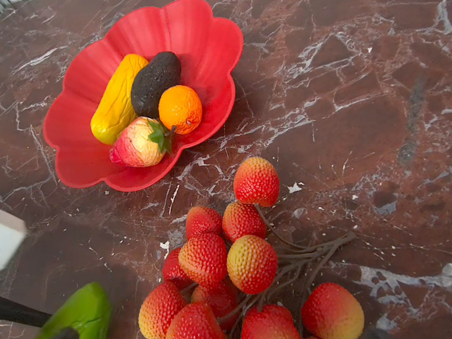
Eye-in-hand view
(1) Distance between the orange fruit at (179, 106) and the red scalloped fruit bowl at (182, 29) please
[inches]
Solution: 5.2in.
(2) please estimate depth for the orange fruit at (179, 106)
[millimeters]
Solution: 298mm.
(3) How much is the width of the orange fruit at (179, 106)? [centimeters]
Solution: 4.6cm.
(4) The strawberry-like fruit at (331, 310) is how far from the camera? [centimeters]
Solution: 19.1cm.
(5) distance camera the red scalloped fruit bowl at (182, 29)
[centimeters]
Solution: 37.1cm.
